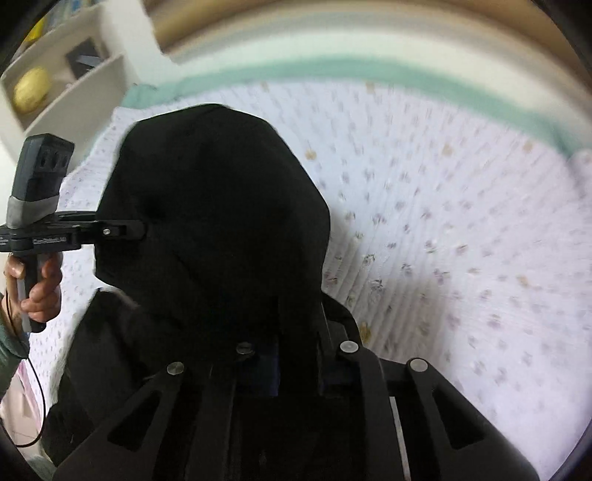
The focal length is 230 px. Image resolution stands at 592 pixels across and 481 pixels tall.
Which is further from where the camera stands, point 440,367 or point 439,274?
point 439,274

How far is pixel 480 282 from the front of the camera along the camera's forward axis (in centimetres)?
18.8

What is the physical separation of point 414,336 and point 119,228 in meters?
0.275

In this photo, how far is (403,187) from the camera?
0.271 meters

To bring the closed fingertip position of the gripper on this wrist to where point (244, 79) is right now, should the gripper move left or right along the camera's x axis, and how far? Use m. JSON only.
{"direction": "left", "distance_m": 0.145}

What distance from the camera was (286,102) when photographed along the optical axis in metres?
0.410

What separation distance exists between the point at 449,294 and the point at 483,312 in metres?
0.047

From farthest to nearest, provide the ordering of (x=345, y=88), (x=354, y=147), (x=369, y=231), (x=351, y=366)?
1. (x=345, y=88)
2. (x=354, y=147)
3. (x=369, y=231)
4. (x=351, y=366)

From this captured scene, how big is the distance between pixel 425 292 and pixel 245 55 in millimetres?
751

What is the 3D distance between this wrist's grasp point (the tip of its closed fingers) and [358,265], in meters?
0.127

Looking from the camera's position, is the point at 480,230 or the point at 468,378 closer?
the point at 468,378

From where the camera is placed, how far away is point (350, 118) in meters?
0.350

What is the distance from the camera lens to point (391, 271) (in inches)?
8.82

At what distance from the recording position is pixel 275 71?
0.470m

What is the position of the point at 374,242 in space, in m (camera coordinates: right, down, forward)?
(0.088, -0.004, 0.245)

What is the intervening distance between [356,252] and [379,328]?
0.087 m

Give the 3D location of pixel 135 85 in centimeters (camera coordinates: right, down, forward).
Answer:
(-78.3, -79.2, 68.9)

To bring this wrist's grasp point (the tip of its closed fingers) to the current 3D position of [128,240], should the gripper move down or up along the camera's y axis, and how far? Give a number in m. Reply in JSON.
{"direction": "up", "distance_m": 0.042}

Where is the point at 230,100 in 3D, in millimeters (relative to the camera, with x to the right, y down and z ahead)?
(-166, -373, 477)

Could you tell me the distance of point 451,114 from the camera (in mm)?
301

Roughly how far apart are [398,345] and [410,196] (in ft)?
0.599

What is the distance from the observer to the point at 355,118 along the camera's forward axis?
34.7cm

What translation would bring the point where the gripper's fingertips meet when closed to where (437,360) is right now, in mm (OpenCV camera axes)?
(134, 71, 36)

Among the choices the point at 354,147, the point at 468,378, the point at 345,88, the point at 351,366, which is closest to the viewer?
the point at 351,366

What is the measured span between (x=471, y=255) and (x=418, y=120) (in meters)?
0.258

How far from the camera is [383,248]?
9.41 inches

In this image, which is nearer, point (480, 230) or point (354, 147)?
point (480, 230)
